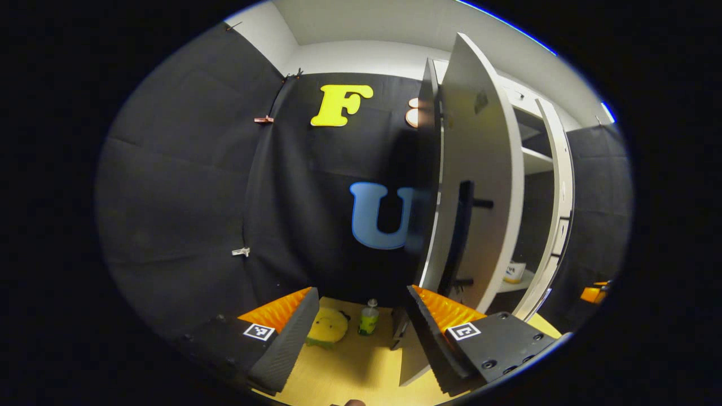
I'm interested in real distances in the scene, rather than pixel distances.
- the spot at pixel (242,294) → the spot at pixel (340,171) length: 841 mm
- estimated depth of the spot at pixel (243,305): 628 mm
- measured depth of the spot at pixel (397,198): 741 mm
- the spot at pixel (316,81) rearward offset from the spot at pixel (242,294): 133 mm
- camera range to the spot at pixel (234,270): 624 mm
- measured depth of the spot at pixel (340,171): 758 mm
- the spot at pixel (245,234) camera range: 703 mm
- direct distance the spot at pixel (397,198)–the spot at pixel (245,234): 713 mm
